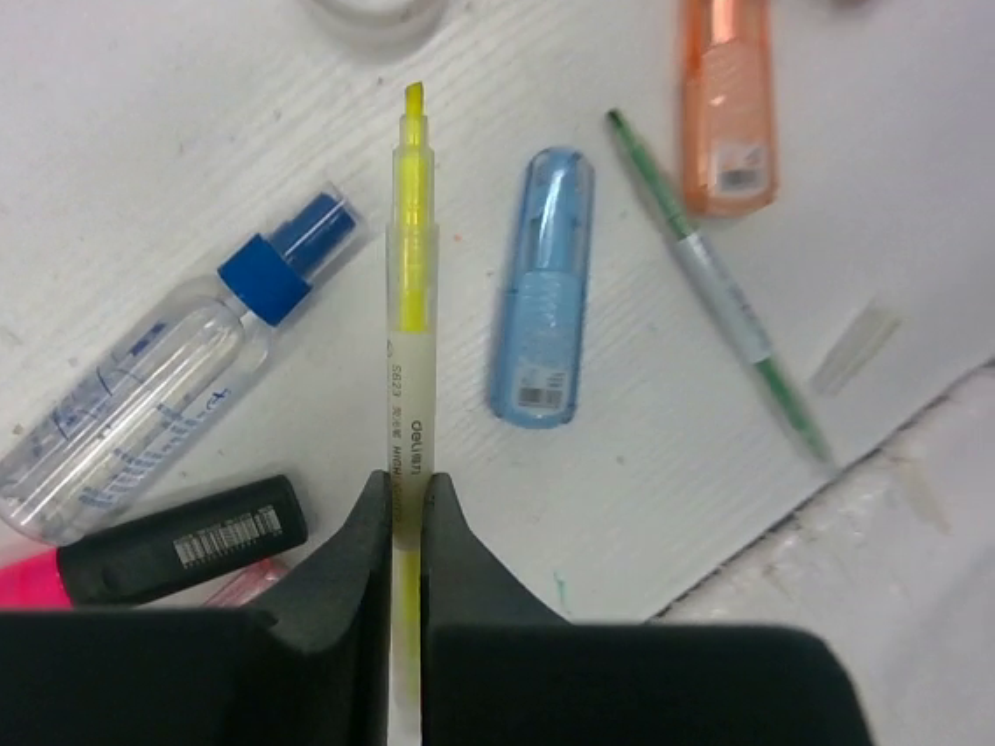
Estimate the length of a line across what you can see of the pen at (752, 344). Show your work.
Physical size ≈ 14.2 cm
Endpoints: (608, 120), (831, 466)
Apparent size = √((831 - 608)² + (466 - 120)²) = 412 px
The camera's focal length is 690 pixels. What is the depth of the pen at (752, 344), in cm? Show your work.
Depth = focal length × physical size / apparent size = 690 × 14.2 / 412 = 23.8 cm
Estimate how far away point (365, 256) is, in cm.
21.2
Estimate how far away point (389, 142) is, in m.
0.206
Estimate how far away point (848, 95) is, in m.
0.216
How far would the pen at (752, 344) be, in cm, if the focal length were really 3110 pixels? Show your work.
Depth = focal length × physical size / apparent size = 3110 × 14.2 / 412 = 107.2 cm
